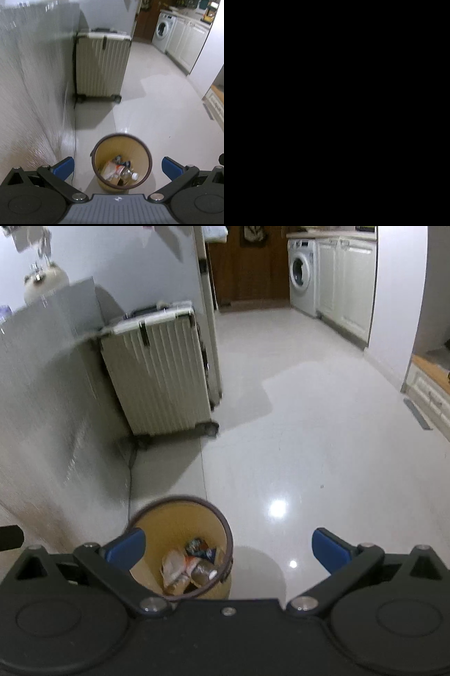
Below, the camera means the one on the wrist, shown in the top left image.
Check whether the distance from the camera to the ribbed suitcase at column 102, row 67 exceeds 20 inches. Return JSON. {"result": true}
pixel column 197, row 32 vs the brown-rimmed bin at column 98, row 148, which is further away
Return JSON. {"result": "pixel column 197, row 32"}
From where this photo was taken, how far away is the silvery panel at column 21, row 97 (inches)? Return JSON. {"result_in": 5.6}
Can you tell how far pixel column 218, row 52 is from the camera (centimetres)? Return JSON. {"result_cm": 103.3}
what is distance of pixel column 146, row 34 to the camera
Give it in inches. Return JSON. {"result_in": 104.8}
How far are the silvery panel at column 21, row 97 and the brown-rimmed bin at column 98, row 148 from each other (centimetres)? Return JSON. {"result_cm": 43.6}
